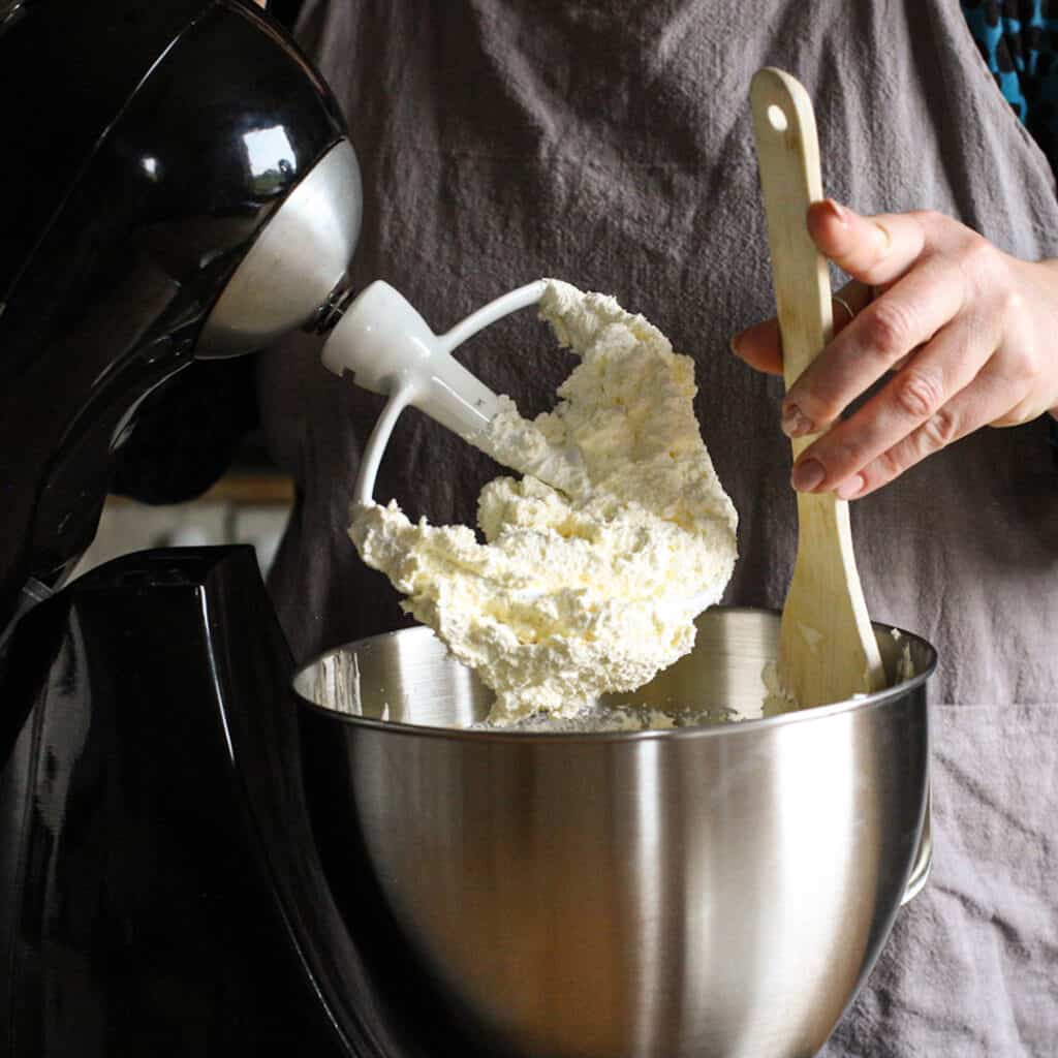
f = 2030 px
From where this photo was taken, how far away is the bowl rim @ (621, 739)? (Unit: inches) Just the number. 26.0
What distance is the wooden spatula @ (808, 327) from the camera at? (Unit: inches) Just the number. 29.3
